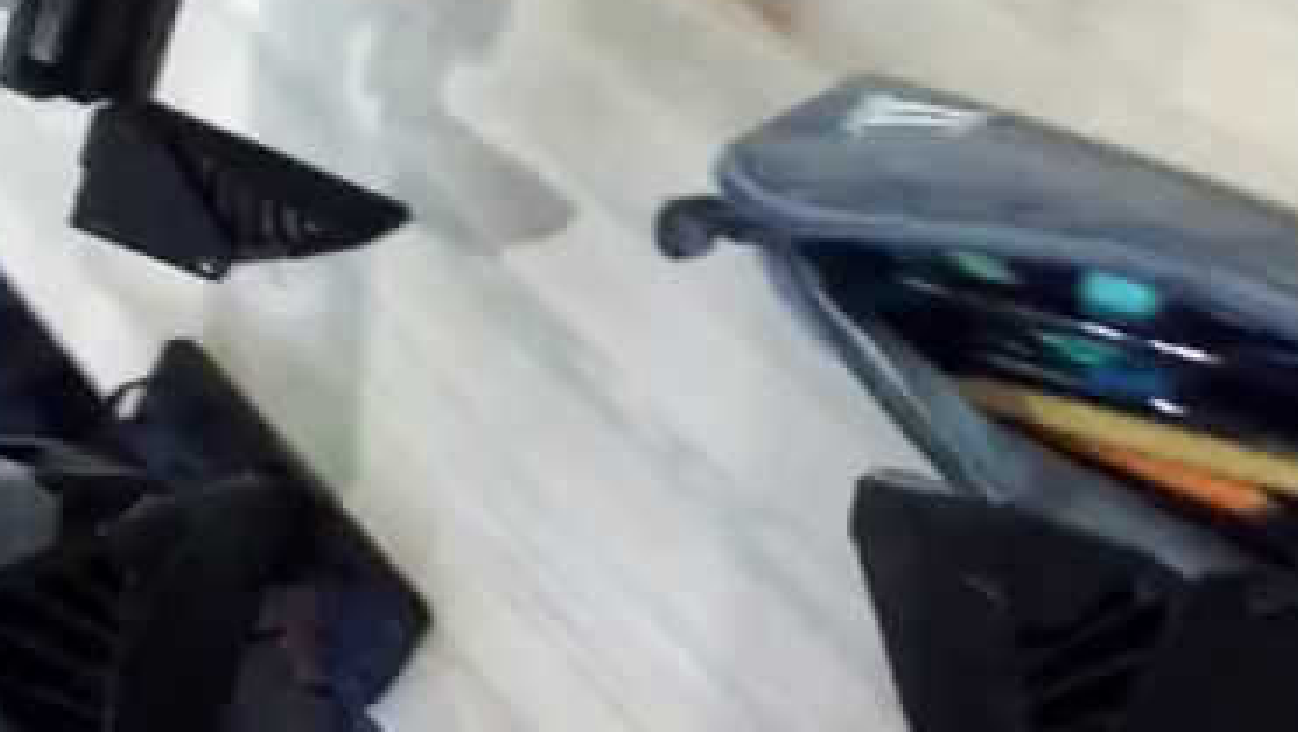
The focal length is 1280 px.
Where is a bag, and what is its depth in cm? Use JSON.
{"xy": [1170, 334], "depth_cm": 35.8}
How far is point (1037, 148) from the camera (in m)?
0.35
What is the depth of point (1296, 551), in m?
0.34
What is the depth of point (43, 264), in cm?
70.2
